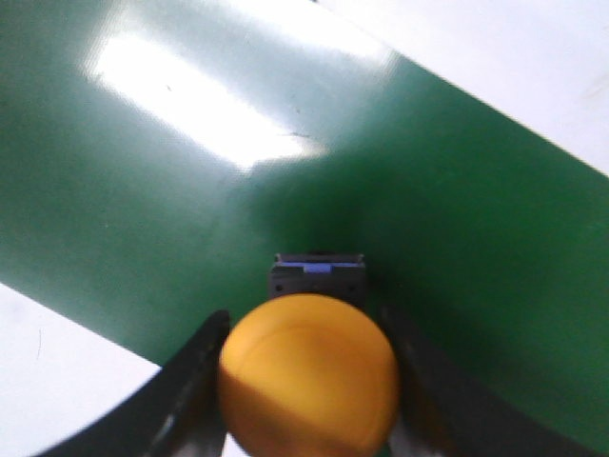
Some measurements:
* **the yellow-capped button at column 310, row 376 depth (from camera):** 3.4 inches
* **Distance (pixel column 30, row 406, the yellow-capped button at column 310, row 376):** 9.4 inches
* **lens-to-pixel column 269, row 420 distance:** 3.4 inches
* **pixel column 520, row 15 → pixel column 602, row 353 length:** 6.6 inches
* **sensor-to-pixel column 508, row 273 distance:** 7.1 inches
